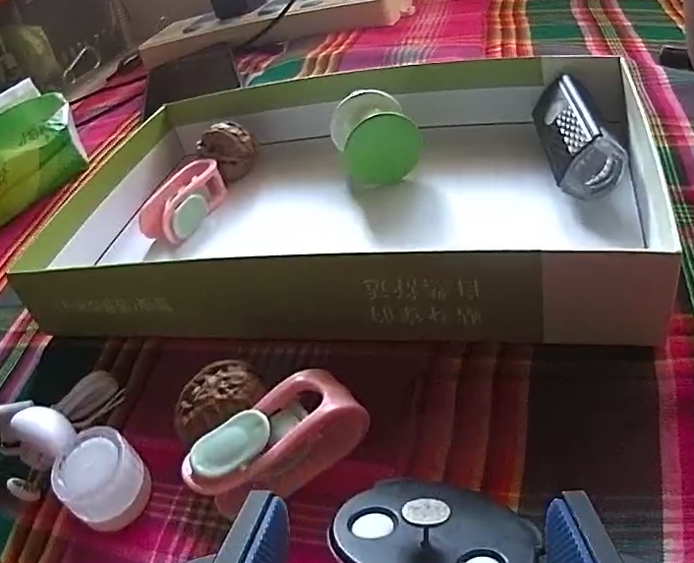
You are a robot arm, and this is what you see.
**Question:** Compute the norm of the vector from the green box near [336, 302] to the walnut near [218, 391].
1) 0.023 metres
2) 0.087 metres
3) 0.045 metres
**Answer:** 3

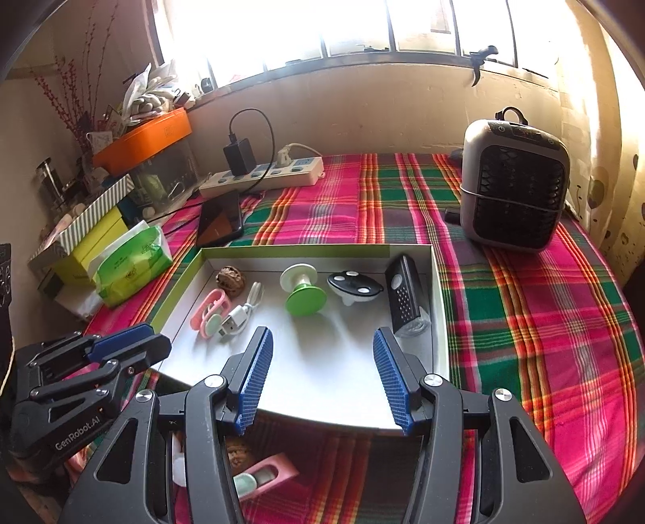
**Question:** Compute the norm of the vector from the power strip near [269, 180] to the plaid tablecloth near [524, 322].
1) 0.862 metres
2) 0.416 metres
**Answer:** 2

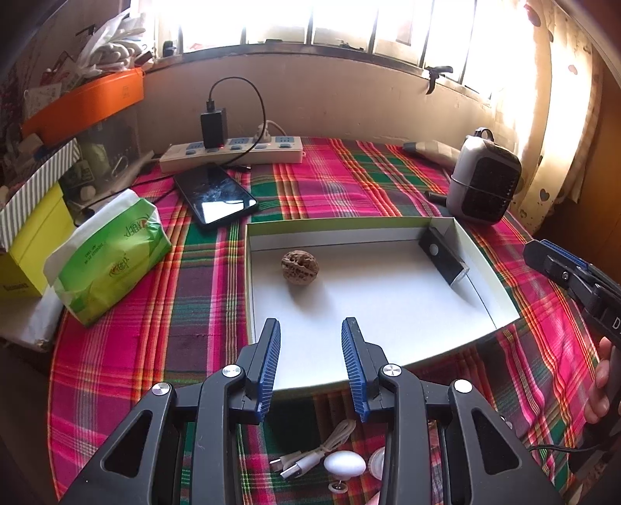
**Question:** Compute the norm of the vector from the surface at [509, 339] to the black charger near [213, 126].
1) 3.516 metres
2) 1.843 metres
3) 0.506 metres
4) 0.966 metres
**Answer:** 3

